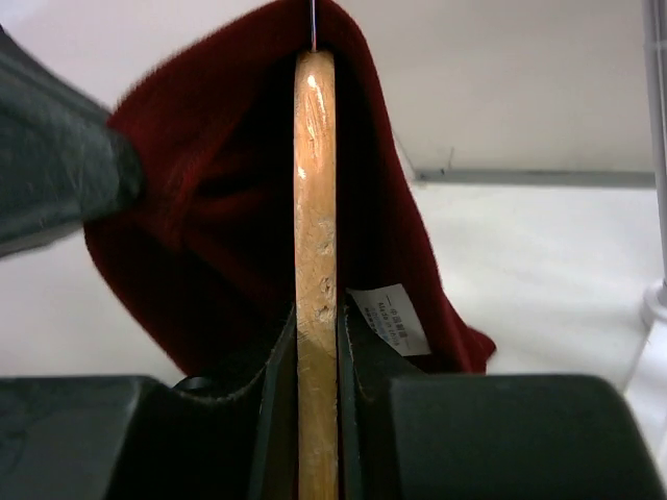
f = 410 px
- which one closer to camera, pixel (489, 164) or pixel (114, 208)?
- Pixel (114, 208)
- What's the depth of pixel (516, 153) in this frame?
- About 658 millimeters
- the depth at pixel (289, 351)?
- About 102 millimeters
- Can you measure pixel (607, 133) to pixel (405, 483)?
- About 641 millimeters
